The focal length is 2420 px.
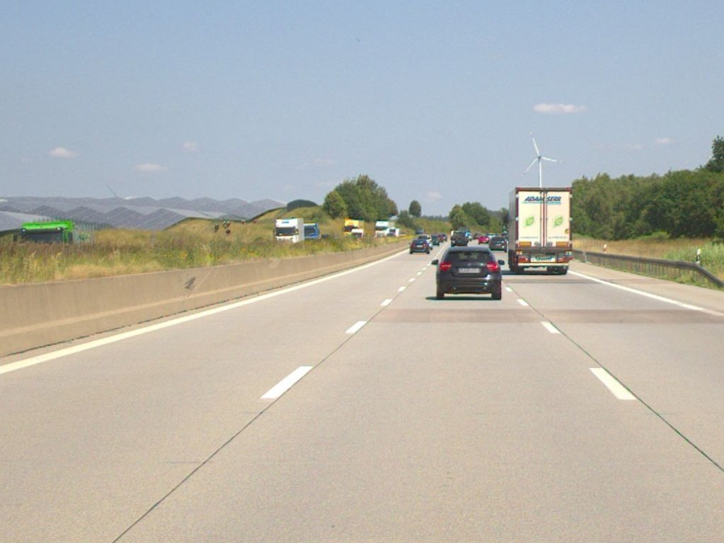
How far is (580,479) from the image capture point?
15457mm

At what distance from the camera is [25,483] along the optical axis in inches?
604

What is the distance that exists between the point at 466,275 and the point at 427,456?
4609 centimetres

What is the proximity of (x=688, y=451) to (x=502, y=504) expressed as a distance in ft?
12.9

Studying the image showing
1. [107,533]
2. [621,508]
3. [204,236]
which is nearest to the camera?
[107,533]

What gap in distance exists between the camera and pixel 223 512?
1369 cm

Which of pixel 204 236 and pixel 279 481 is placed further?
pixel 204 236

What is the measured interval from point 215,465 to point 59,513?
9.82 feet

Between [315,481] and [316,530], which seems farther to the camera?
[315,481]

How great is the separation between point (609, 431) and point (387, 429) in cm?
179

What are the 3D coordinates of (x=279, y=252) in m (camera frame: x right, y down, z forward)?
(-2.63, -0.60, 77.81)

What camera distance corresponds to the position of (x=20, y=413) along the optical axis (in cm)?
2133

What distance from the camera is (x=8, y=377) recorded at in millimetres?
26354

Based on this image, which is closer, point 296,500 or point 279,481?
point 296,500

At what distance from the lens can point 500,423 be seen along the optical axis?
20.0 meters

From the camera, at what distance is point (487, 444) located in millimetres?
18183

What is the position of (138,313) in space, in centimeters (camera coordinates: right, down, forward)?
(-395, 74, 4318)

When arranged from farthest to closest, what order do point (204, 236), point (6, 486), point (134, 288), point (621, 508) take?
point (204, 236) → point (134, 288) → point (6, 486) → point (621, 508)

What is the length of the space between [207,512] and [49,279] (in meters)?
22.1

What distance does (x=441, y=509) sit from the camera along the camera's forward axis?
45.3 feet

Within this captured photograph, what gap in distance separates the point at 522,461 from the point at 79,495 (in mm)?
3547

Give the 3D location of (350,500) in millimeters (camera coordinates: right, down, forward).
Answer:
(-68, 1339, 14300)

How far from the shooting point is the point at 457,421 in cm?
2055
